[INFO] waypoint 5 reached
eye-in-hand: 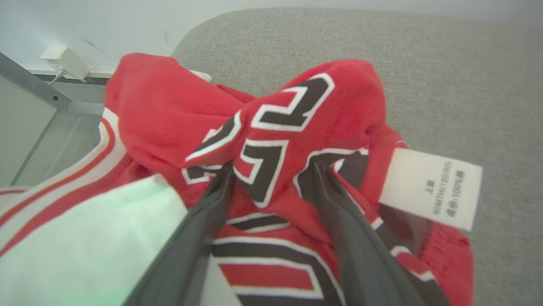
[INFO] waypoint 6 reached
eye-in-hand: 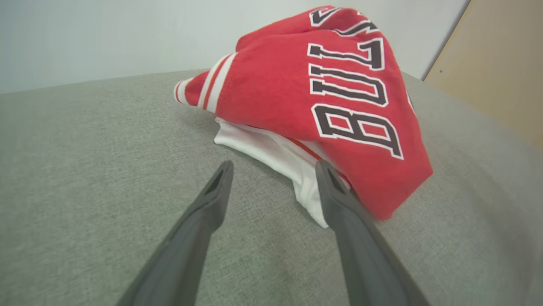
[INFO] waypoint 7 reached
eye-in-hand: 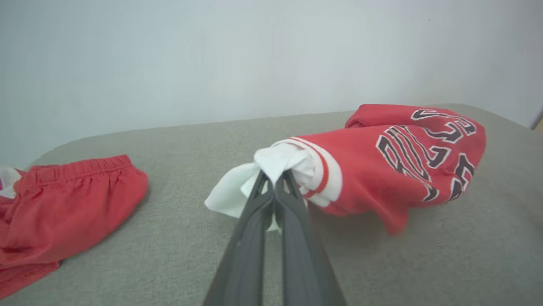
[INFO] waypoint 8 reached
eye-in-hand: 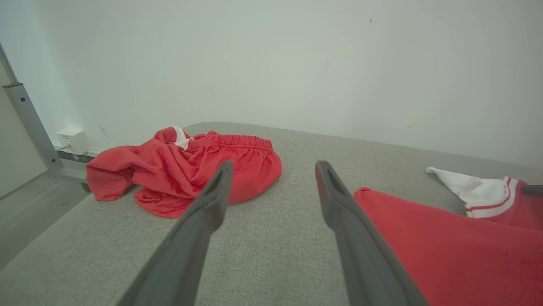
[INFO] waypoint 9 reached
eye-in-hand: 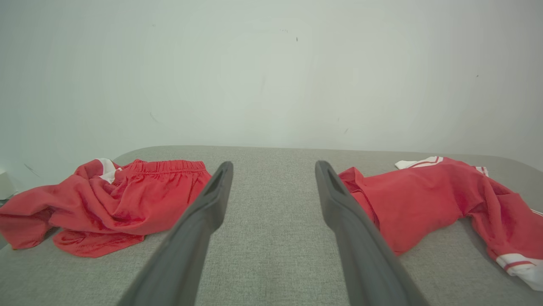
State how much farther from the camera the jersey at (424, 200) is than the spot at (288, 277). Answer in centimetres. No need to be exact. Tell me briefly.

Approximately 6 centimetres.

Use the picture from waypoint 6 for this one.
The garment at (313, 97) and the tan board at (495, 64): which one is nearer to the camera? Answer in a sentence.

It looks like the garment is nearer.

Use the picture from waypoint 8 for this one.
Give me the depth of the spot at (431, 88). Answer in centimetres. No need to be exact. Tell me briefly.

52 centimetres from the camera.

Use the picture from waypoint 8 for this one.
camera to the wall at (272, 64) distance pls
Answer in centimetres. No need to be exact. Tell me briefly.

Looks like 56 centimetres.

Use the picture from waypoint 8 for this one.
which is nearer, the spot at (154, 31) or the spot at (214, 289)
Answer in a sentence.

The spot at (214, 289) is nearer the lens.

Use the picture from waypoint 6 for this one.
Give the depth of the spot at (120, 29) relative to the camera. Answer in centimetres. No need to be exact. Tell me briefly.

Looks like 37 centimetres.

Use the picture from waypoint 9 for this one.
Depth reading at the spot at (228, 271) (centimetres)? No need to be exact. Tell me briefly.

Roughly 21 centimetres.

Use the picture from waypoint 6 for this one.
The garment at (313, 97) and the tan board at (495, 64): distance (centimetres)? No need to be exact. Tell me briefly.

Roughly 123 centimetres in a straight line.

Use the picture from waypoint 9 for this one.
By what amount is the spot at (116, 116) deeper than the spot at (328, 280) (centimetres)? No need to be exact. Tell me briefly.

About 39 centimetres.

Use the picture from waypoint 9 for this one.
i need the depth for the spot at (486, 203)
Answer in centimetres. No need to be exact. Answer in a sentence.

It's about 26 centimetres away.

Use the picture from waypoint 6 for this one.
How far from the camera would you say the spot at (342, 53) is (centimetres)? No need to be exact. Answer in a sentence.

I'd say 16 centimetres.

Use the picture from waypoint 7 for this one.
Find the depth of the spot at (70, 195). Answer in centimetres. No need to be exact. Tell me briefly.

Around 18 centimetres.

